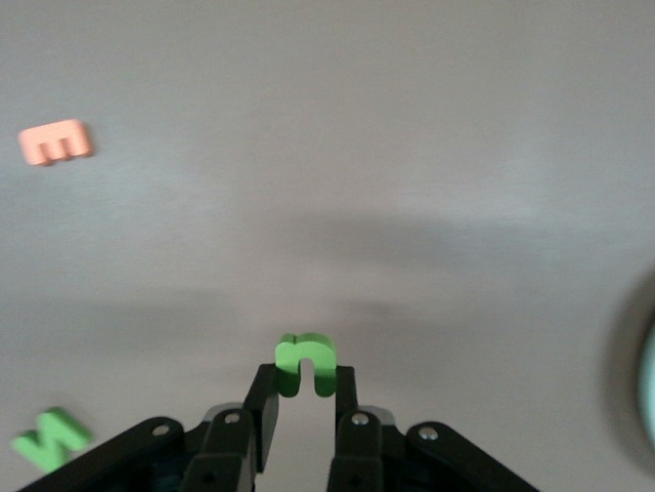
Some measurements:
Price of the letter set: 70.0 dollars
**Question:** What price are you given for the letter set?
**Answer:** 70.0 dollars

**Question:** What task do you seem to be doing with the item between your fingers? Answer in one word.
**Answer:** Grasping

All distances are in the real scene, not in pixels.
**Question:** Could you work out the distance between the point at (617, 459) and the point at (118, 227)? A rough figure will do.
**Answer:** About 39 cm

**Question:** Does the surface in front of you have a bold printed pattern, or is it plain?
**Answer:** The surface is plain, with only soft shadows and a faint sheen.

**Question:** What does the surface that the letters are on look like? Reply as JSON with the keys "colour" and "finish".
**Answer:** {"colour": "grey", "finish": "smooth, slightly shiny"}

